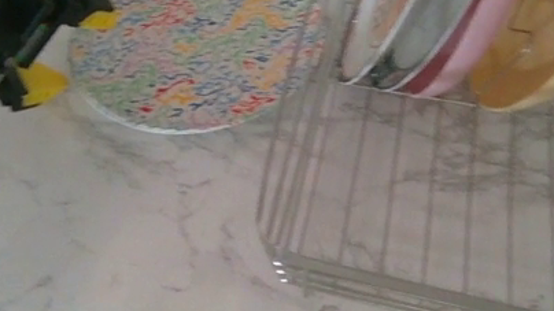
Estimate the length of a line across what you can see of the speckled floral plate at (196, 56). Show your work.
Actual size ≈ 24.6 cm
Edges: (74, 80), (308, 5)
Size in the image = √((308 − 74)² + (80 − 5)²) = 246 px
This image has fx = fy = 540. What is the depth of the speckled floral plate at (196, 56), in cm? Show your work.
Distance = focal length × actual size / size in the image = 540 × 24.6 / 246 = 54.0 cm
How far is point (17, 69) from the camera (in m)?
0.460
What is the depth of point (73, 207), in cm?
46.5
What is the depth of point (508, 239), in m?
0.422
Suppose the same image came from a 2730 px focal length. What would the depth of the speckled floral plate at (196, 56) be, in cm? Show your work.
Distance = focal length × actual size / size in the image = 2730 × 24.6 / 246 = 273.0 cm
